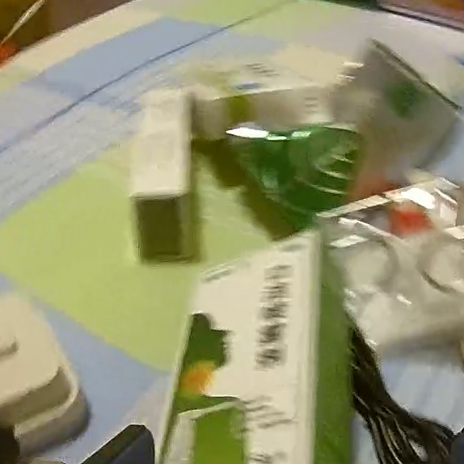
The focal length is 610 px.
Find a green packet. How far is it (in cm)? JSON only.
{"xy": [253, 457], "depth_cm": 16.4}
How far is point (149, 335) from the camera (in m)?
0.256
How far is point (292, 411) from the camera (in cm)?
16.9
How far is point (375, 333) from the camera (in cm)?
25.2
